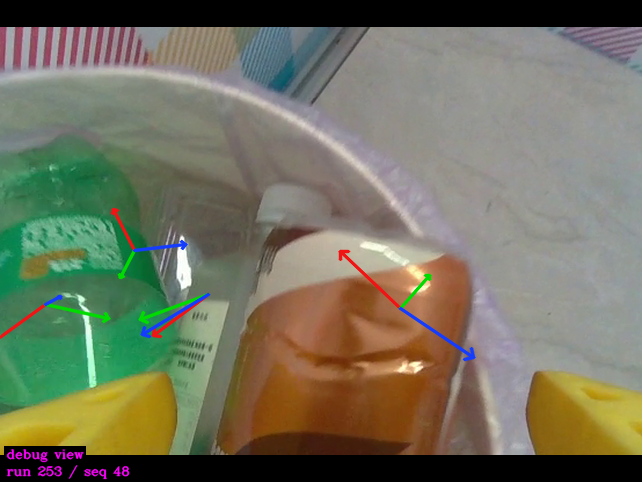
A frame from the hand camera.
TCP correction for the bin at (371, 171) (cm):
right 0.8 / up 2.1
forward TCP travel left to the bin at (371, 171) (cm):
7.8
